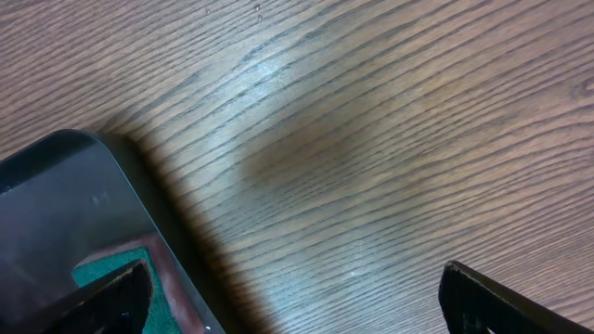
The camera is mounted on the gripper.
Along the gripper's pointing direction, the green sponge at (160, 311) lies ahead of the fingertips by 8.2 cm.
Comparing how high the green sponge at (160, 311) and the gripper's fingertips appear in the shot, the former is lower.
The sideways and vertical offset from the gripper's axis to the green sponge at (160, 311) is 9.9 cm left and 11.7 cm down.
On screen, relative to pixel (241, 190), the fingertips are lower.
